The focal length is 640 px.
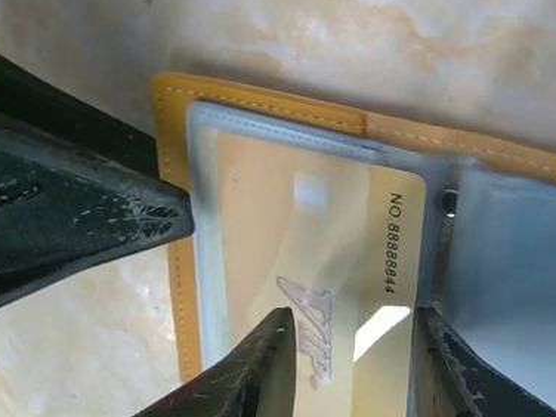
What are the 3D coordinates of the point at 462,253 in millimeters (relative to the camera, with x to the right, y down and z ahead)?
(41, 10, 137)

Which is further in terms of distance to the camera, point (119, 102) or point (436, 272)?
point (119, 102)

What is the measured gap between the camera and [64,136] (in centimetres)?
16.8

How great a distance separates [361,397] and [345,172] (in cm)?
6.2

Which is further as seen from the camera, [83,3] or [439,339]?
[83,3]

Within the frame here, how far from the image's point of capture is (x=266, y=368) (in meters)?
0.105

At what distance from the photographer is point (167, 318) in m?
0.215

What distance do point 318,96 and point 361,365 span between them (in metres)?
0.069

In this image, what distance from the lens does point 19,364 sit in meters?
0.281

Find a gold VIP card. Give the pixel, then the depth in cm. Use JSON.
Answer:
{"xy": [336, 274], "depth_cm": 15.6}

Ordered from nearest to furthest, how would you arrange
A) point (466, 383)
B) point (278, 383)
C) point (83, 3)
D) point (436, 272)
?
1. point (466, 383)
2. point (278, 383)
3. point (436, 272)
4. point (83, 3)

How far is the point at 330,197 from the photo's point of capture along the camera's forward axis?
0.490 ft

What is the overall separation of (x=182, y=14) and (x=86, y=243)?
0.061 meters

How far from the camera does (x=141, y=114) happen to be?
18.7 centimetres

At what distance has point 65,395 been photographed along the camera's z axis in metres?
0.270

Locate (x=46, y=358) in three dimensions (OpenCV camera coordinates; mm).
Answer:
(-91, 60, 268)

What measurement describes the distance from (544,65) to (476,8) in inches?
0.70

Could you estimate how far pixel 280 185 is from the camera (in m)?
0.156
